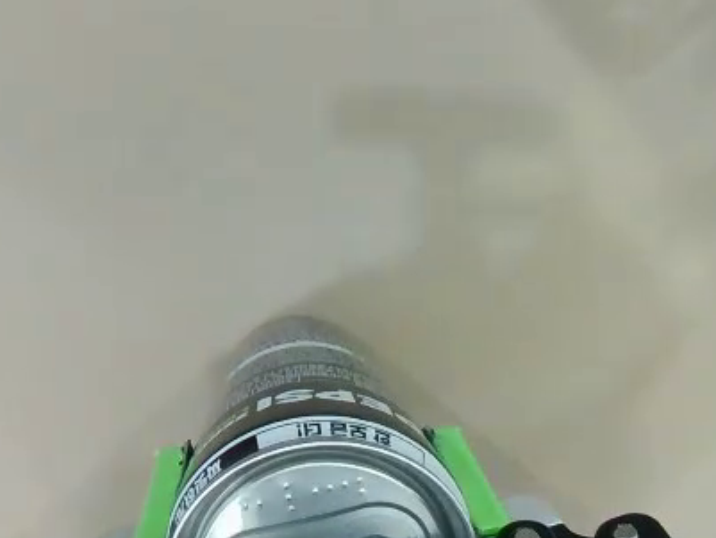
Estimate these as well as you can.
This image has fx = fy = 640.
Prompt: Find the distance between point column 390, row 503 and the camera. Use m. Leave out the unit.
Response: 0.106

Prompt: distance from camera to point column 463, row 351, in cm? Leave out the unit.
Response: 23.7

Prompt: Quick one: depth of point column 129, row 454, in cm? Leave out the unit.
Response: 24.5

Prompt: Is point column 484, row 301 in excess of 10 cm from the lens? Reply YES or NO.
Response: YES

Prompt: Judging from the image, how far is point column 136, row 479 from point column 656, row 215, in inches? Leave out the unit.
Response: 9.2

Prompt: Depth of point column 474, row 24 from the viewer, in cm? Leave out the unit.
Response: 22.5

